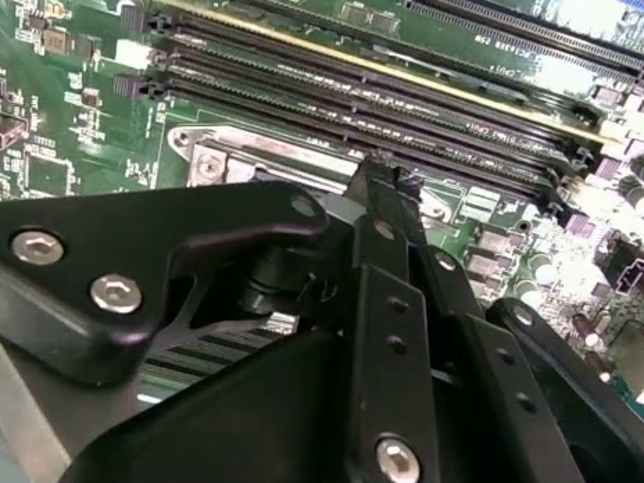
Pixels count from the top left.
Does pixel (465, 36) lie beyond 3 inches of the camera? Yes
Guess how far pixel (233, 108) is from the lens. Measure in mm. The range from the camera to pixel (233, 108) is 180 millimeters.
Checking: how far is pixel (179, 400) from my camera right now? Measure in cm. The range from the camera to pixel (179, 400) is 6.8 centimeters.
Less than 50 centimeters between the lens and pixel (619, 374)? Yes
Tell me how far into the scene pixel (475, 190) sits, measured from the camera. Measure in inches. From the viewpoint of this photo, pixel (475, 190) is 7.6 inches away.
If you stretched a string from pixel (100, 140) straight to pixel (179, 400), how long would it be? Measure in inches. The distance from pixel (100, 140) to pixel (179, 400) is 5.9 inches.
